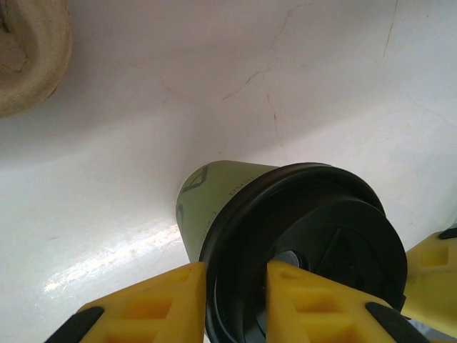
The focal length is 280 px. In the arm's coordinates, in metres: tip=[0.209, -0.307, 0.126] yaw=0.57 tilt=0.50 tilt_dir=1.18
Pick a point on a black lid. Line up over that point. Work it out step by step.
Black lid: at (310, 214)
Where the gripper would land: (233, 275)
Offset right in the image ~ 0.025 m
Offset up in the image ~ 0.020 m
Image right, in the arm's axes = (cos(yaw), sin(yaw)) = (cos(0.57), sin(0.57)) = (0.842, 0.540)
Image up, in the arm's axes = (-sin(yaw), cos(yaw)) = (-0.540, 0.842)
Move = offset right * image right + offset up * image up = 0.025 * (0.842, 0.540) + 0.020 * (-0.540, 0.842) = (0.010, 0.030) m
Goal = tip + move = (0.209, -0.307) + (0.010, 0.030) = (0.219, -0.277) m
Length of the move = sqrt(0.010**2 + 0.030**2) = 0.032 m
Already lined up (within 0.02 m)? 0.032 >= 0.02, so no
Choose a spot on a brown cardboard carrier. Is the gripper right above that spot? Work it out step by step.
Brown cardboard carrier: at (36, 26)
Where the gripper would land: (233, 275)
Offset right in the image ~ -0.059 m
Offset up in the image ~ 0.090 m
Image right, in the arm's axes = (cos(yaw), sin(yaw)) = (cos(0.57), sin(0.57)) = (0.842, 0.540)
Image up, in the arm's axes = (-sin(yaw), cos(yaw)) = (-0.540, 0.842)
Move = offset right * image right + offset up * image up = -0.059 * (0.842, 0.540) + 0.090 * (-0.540, 0.842) = (-0.098, 0.044) m
Goal = tip + move = (0.209, -0.307) + (-0.098, 0.044) = (0.111, -0.263) m
Length of the move = sqrt((-0.098)**2 + 0.044**2) = 0.107 m
Lined up (within 0.02 m)? 0.107 >= 0.02, so no
